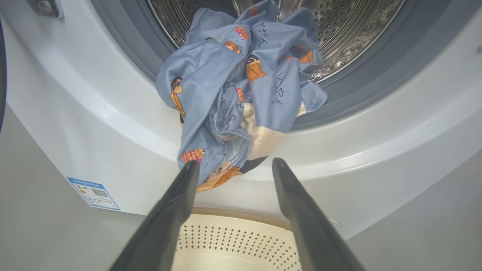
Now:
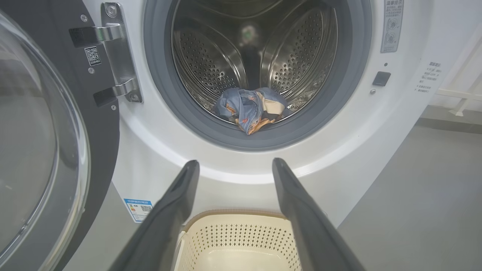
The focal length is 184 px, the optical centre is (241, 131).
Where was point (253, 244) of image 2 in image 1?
[240, 250]
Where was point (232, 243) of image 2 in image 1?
[212, 246]
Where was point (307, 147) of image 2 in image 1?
[340, 134]
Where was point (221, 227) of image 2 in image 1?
[199, 228]
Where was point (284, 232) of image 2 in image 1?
[282, 243]
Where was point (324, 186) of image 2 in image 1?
[349, 193]
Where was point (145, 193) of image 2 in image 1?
[94, 175]
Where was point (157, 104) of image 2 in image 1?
[87, 28]
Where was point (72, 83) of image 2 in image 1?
out of view
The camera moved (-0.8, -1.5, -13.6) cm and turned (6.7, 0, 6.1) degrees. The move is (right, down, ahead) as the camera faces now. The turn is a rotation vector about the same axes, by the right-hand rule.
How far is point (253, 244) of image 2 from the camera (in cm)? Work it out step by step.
Same point in image 1: (240, 250)
Lens distortion: small
With the camera's turn undone = (240, 250) rotated by (-6.7, 0, -6.1) degrees = (255, 282)
Shift in y = 282 - 244 = 38 px
Pixels from centre = 282 - 131 = 151 px
Depth = (focal length * move down - pixels from centre * move ahead) / shift = (184 * (-1.5) - 151 * (-13.6)) / 38 = (-276 - (-2053.6)) / 38 = 1777.6 / 38 = 46.8 cm
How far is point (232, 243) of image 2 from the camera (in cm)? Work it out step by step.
Same point in image 1: (212, 246)
Lens distortion: small
With the camera's turn undone = (212, 246) rotated by (-6.7, 0, -6.1) degrees = (224, 281)
Shift in y = 281 - 243 = 38 px
Pixels from centre = 281 - 131 = 150 px
Depth = (focal length * move down - pixels from centre * move ahead) / shift = (184 * (-1.5) - 150 * (-13.6)) / 38 = (-276 - (-2040)) / 38 = 1764 / 38 = 46.4 cm
